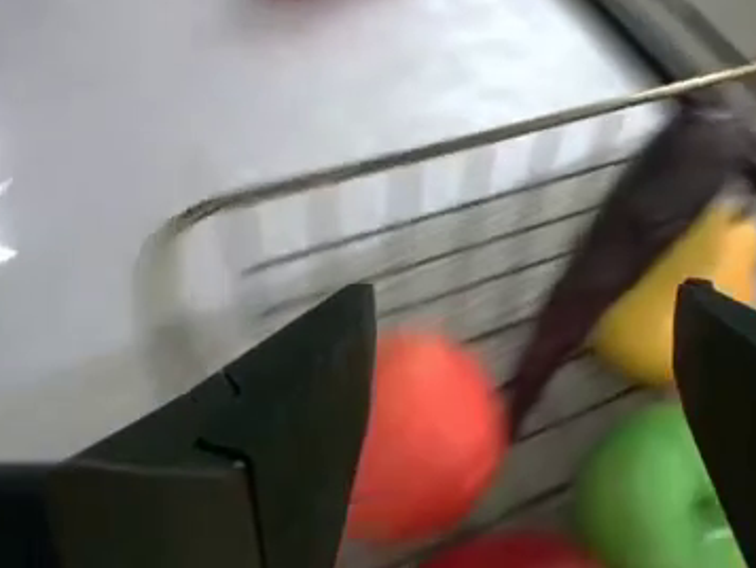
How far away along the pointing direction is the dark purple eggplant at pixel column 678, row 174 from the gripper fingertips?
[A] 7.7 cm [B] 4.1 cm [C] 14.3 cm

[C]

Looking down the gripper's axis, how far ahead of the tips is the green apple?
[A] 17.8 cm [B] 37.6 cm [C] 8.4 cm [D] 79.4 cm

[C]

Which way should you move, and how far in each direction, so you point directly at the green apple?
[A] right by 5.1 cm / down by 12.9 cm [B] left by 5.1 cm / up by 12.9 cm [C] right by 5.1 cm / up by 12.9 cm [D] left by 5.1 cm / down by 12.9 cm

[A]

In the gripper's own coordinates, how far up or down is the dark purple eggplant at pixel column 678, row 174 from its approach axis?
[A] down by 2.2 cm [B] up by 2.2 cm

[A]

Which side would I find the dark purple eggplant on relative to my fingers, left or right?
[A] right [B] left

[A]

